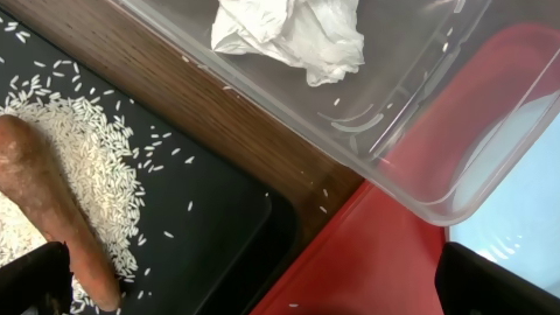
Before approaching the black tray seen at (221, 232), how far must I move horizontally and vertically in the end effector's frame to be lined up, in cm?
Move 2.5 cm left and 11.7 cm down.

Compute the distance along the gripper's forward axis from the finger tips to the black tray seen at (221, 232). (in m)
The black tray seen at (221, 232): 0.143 m.

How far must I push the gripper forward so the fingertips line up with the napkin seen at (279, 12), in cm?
About 15.1 cm along the axis.

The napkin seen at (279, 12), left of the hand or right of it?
Right, that's it.

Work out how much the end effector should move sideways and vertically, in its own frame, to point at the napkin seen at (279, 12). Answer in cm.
Move the gripper 1.4 cm right and 3.7 cm up.

